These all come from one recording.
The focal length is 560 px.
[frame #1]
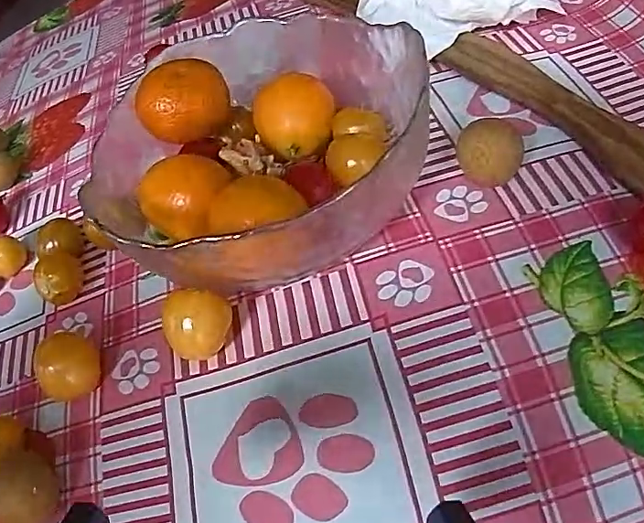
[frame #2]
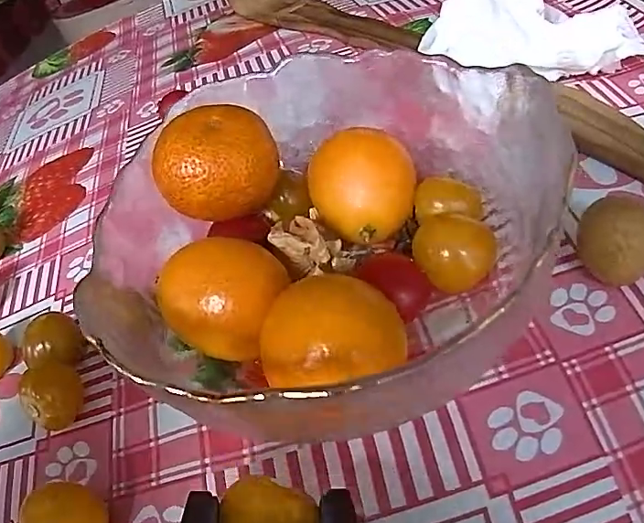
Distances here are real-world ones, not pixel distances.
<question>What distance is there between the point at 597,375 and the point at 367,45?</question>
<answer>209 mm</answer>
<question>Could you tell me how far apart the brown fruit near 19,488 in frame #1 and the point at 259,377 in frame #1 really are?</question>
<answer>85 mm</answer>
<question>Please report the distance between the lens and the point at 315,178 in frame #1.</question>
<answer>203 mm</answer>
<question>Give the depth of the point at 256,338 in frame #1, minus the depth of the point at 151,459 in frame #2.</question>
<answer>40 mm</answer>
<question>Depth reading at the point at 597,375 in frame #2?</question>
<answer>130 mm</answer>
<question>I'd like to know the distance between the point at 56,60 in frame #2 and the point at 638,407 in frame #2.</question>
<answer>493 mm</answer>
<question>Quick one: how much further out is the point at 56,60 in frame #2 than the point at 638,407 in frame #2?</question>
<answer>318 mm</answer>
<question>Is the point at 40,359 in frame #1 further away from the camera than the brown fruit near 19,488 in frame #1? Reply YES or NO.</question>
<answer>YES</answer>
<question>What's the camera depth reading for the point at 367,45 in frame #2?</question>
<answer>279 mm</answer>
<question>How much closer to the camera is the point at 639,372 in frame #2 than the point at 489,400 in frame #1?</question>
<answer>25 mm</answer>
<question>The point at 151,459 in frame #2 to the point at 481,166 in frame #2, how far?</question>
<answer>128 mm</answer>
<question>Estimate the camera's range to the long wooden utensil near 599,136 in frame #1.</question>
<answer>196 mm</answer>
